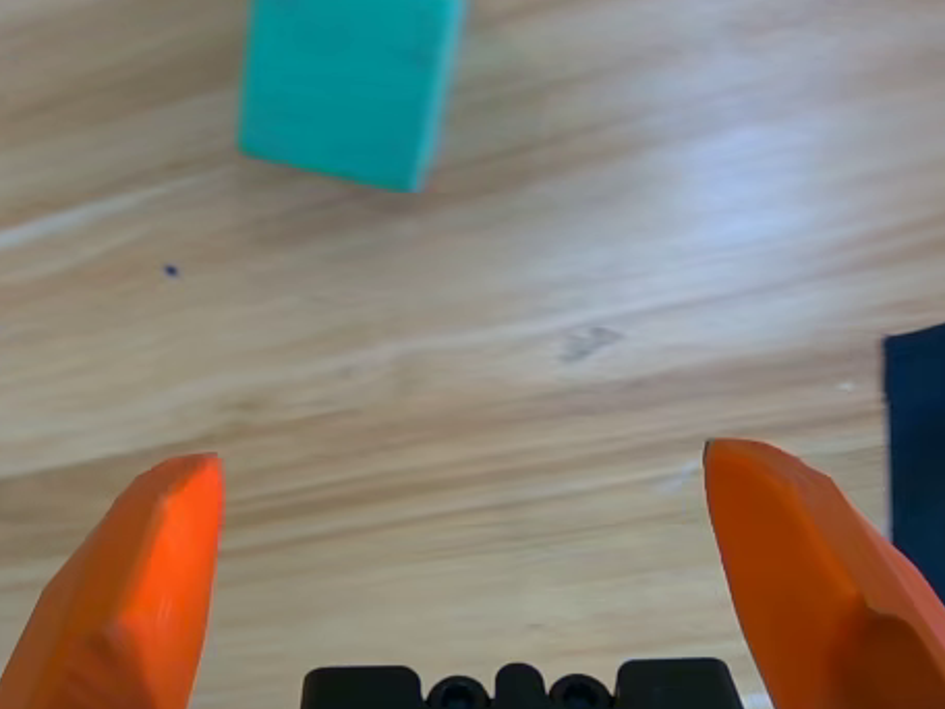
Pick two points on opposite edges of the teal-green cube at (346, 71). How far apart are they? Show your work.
Physical size ≈ 4.2 cm
Opposite edges: (247, 50), (446, 93)
Size in pixels = √((446 - 247)² + (93 - 50)²) = 204 px
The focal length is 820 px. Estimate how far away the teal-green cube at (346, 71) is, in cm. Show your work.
Distance = focal length × physical size / size in pixels = 820 × 4.2 / 204 = 16.9 cm
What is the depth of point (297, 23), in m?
0.163
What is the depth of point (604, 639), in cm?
28.4
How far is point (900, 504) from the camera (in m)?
0.243
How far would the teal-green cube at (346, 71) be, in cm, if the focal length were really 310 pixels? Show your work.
Distance = focal length × physical size / size in pixels = 310 × 4.2 / 204 = 6.4 cm
